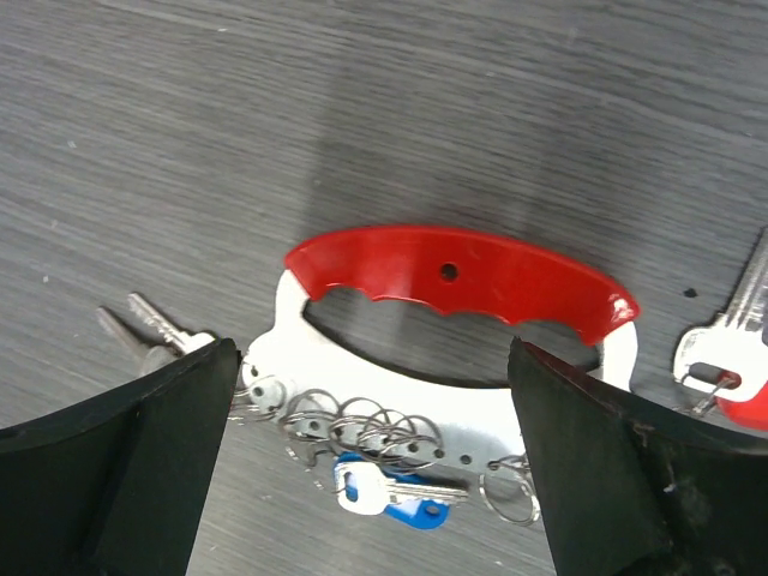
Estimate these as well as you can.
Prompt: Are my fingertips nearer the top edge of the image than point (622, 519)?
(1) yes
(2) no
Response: 1

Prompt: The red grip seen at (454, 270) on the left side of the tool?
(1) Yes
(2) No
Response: 2

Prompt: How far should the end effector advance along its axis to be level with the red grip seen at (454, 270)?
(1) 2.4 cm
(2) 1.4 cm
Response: 1

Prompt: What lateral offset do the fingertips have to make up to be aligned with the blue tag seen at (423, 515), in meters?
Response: 0.020 m to the right.

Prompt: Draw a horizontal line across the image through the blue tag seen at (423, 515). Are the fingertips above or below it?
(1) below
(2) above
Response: 2

